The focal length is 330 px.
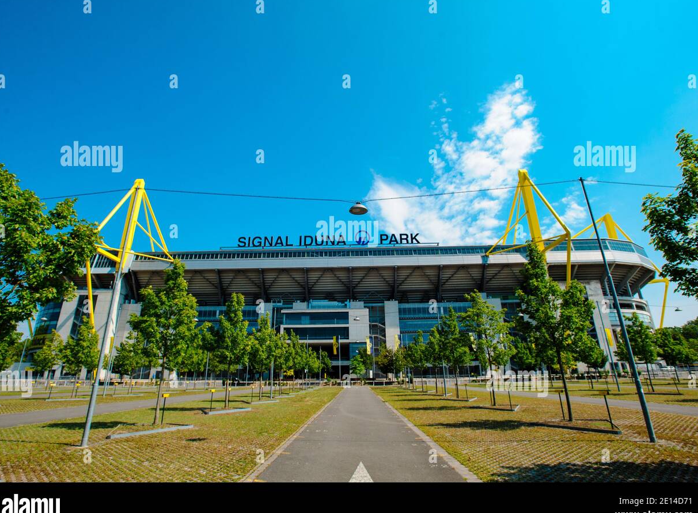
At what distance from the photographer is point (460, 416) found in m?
19.4

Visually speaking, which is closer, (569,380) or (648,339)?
(648,339)

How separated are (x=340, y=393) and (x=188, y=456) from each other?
39.2m

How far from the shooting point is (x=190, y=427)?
50.9 ft

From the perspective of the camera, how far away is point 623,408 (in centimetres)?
2117

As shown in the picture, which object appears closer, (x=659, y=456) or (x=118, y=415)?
(x=659, y=456)

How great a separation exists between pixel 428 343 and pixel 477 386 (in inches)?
905

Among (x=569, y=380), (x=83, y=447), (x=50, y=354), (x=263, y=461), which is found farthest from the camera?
(x=569, y=380)

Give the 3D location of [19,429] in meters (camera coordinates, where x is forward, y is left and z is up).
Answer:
(14.74, 14.77, -7.77)

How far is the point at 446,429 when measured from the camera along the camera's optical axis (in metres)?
14.9

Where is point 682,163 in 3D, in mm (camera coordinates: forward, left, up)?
(10260, -10207, 2841)

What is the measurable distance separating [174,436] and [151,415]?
345 inches

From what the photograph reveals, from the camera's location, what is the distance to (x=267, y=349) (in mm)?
32567

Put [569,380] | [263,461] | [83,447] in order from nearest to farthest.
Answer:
[263,461] < [83,447] < [569,380]

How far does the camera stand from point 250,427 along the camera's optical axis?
1561 cm

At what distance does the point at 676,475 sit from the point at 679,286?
5327mm

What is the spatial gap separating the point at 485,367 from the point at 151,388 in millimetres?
59583

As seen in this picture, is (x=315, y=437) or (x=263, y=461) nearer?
(x=263, y=461)

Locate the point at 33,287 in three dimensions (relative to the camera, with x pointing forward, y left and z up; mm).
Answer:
(9949, 9500, -954)

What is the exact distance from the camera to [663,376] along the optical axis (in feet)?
201

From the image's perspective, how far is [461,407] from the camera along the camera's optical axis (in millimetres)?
24059

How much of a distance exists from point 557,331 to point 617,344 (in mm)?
73592

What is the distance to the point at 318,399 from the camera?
34263 millimetres
